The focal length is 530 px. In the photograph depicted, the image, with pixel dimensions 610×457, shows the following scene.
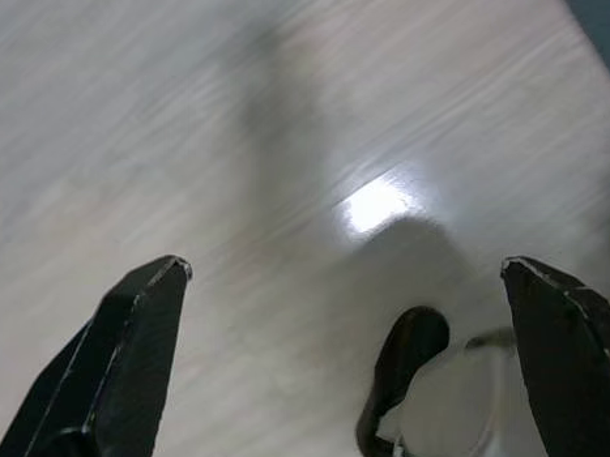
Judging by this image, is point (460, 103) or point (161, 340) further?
point (460, 103)

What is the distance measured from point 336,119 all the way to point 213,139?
14.5 cm

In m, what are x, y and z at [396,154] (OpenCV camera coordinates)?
(0.105, -0.085, 0.609)

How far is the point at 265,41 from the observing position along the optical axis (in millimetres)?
620

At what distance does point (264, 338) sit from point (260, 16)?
14.74 inches

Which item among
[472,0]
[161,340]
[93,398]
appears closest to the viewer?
[93,398]

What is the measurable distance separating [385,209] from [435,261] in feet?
0.27

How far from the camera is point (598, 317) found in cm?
8.0

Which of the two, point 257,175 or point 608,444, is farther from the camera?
point 257,175

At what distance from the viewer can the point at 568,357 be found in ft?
0.27

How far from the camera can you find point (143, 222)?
2.066 feet

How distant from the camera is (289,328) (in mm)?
609

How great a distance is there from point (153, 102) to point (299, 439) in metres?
0.42

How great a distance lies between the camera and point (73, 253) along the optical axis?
25.01 inches

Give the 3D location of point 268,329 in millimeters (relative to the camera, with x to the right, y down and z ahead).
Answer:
(-41, 115, 610)

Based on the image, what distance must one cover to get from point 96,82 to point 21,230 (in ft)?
0.65

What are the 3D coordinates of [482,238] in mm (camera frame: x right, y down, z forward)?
(202, 11, 601)

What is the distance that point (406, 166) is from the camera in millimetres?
608

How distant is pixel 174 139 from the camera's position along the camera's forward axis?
0.63 m

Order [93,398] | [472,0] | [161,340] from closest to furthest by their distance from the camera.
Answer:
[93,398], [161,340], [472,0]

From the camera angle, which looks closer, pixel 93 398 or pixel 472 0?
pixel 93 398

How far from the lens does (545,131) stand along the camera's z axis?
0.59 meters
